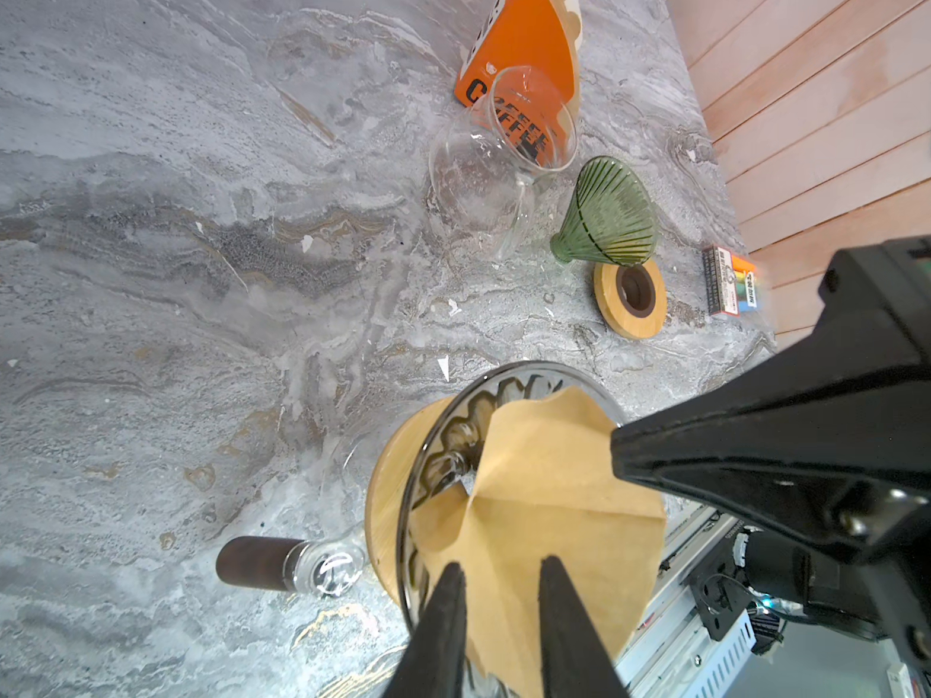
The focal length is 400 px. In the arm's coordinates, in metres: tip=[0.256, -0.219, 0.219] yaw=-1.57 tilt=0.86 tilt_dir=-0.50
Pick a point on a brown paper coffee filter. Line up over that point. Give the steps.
Brown paper coffee filter: pixel (570, 521)
Spot straight below the gripper: (344, 509)
Offset right in the image ~ 0.060 m
Offset up in the image ~ 0.005 m, ignoring height (the point only appears below the landing spot because of the viewpoint)
Image right, in the arm's axes = (cos(yaw), sin(yaw)) = (cos(-1.57), sin(-1.57)) = (0.001, -1.000)
Image up, in the arm's axes = (-sin(yaw), cos(yaw)) = (1.000, 0.001)
Move = offset right * image right + offset up * image up = 0.060 * (0.001, -1.000) + 0.005 * (1.000, 0.001) = (0.005, -0.060) m
Target = tip + move = (0.256, -0.219) + (0.005, -0.060) = (0.261, -0.279) m
Length of the move = sqrt(0.005**2 + (-0.060)**2) = 0.060 m
Lined up to begin with (within 0.02 m)? 0.060 >= 0.02, so no
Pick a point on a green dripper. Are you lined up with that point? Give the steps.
Green dripper: pixel (626, 232)
Spot straight below the gripper: (344, 509)
Offset right in the image ~ 0.217 m
Offset up in the image ~ 0.223 m
Image right, in the arm's axes = (cos(yaw), sin(yaw)) = (cos(-1.57), sin(-1.57)) = (0.001, -1.000)
Image up, in the arm's axes = (-sin(yaw), cos(yaw)) = (1.000, 0.001)
Move = offset right * image right + offset up * image up = 0.217 * (0.001, -1.000) + 0.223 * (1.000, 0.001) = (0.223, -0.217) m
Target = tip + move = (0.256, -0.219) + (0.223, -0.217) = (0.479, -0.436) m
Length of the move = sqrt(0.223**2 + (-0.217)**2) = 0.311 m
Lined up (within 0.02 m)? 0.311 >= 0.02, so no
